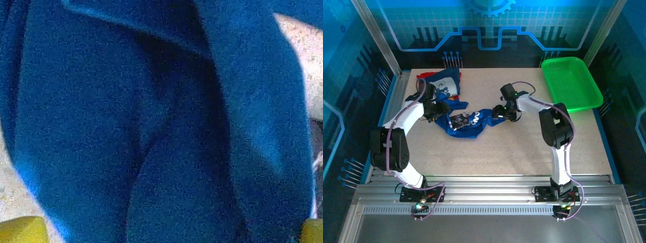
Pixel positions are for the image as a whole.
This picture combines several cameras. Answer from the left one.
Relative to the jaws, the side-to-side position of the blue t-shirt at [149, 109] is 8 millimeters left.
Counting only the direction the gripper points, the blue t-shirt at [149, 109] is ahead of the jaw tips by 37 millimeters.
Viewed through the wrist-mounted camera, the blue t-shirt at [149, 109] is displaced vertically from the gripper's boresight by 16 millimeters up.
